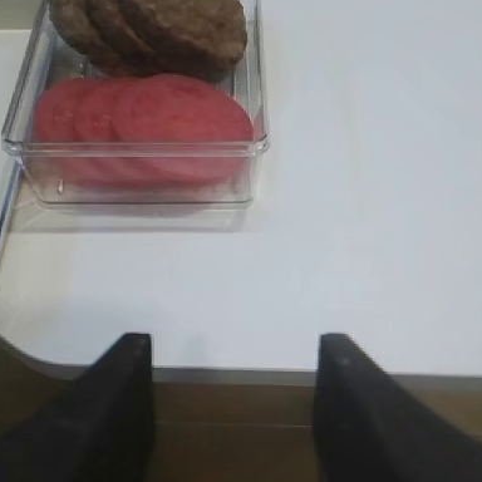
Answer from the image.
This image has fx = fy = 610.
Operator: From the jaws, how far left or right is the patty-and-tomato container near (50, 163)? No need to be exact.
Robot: 0.09 m to the left.
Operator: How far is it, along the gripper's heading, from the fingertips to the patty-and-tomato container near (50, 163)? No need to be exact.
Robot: 0.21 m.
